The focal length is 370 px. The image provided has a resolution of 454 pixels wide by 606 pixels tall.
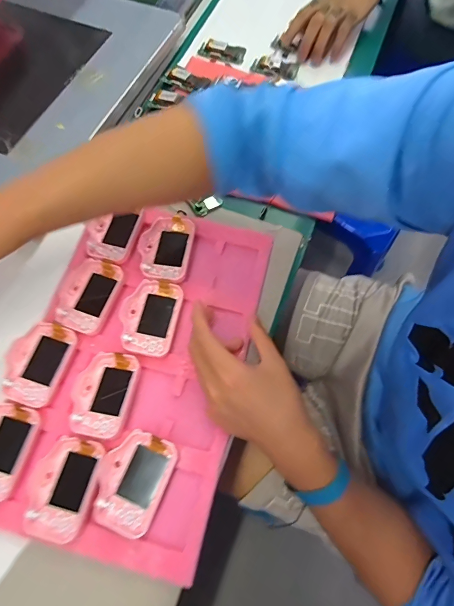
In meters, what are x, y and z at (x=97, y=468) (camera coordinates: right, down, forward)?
(-0.123, 0.157, 0.352)

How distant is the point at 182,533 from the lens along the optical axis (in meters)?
0.340

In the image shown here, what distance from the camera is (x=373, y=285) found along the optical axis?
0.617 m

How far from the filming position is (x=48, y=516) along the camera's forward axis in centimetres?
33.4

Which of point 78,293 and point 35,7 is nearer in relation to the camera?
point 78,293

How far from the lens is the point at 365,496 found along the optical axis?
0.390 meters

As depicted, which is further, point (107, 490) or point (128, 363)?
point (128, 363)

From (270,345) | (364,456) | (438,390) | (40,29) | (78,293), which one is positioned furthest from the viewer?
(40,29)

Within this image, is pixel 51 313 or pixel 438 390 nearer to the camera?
pixel 438 390

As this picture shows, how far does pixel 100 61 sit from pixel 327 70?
0.342m

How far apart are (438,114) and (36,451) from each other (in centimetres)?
43.3

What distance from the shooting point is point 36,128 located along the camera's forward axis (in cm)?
45.9

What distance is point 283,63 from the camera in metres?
0.585

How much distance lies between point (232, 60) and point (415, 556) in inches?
26.94

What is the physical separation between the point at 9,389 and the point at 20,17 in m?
0.570

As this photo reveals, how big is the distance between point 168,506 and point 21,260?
0.347m

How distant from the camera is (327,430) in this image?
0.521 metres

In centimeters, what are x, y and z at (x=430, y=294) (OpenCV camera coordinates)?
(17.9, -0.8, 32.6)

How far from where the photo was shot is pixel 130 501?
346 millimetres

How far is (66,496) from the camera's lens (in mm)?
346

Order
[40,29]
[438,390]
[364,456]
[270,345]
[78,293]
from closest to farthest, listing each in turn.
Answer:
[438,390] → [270,345] → [78,293] → [364,456] → [40,29]

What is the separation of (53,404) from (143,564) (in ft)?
0.568

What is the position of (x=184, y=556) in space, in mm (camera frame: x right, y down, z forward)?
(-38, 227, 332)
